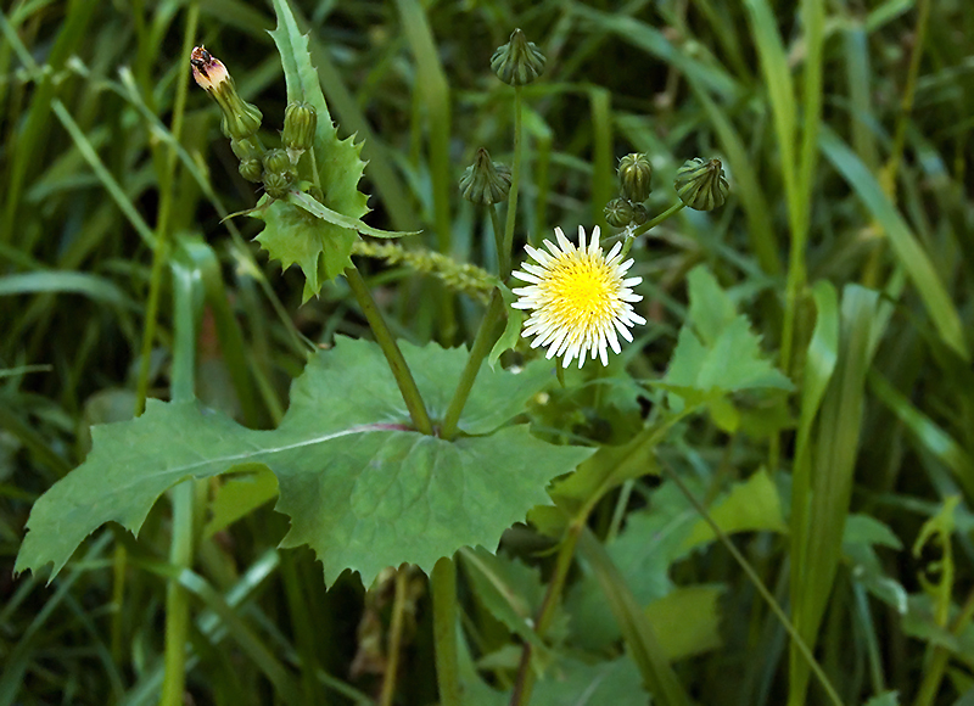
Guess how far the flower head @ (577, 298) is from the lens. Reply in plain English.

About 0.240 m.

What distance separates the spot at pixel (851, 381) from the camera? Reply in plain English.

Depth: 0.317 m.

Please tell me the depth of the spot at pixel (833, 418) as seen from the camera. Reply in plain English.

Somewhere near 0.315 m.

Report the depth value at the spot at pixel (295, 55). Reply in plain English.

Approximately 0.238 m.

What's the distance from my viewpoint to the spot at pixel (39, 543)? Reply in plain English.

Estimated at 0.234 m.

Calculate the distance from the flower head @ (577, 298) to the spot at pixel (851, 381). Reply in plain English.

The distance is about 0.105 m.

